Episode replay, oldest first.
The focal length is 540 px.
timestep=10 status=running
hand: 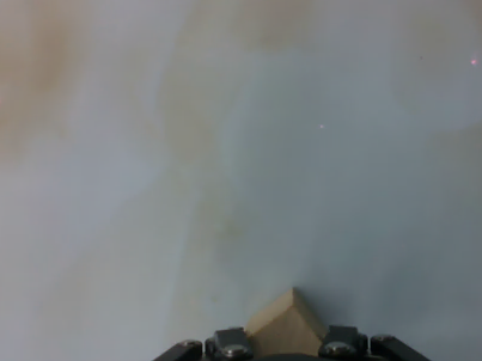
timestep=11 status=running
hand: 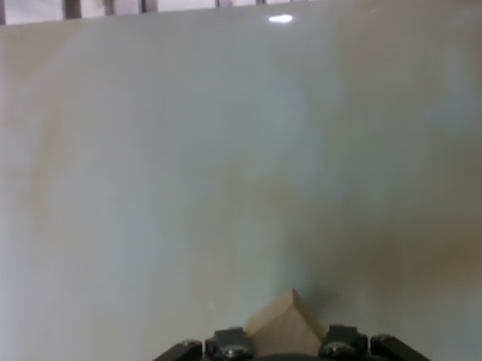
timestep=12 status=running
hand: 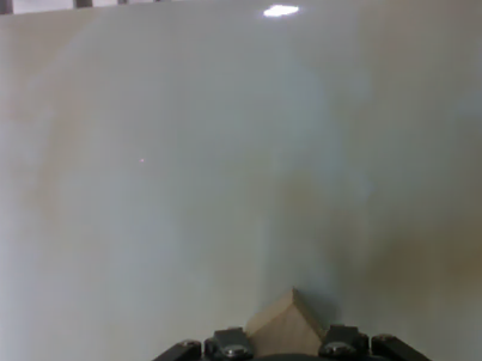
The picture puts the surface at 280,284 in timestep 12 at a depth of 27.6cm.
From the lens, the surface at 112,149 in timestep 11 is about 29.3cm away.
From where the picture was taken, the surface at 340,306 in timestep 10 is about 27.4cm away.
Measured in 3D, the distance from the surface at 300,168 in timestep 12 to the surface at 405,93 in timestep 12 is 6.5cm.
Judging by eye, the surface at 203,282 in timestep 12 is 27.9cm from the camera.
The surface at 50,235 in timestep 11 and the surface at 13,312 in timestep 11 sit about 4.5cm from each other.
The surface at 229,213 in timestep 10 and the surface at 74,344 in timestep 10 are 10.5cm apart.
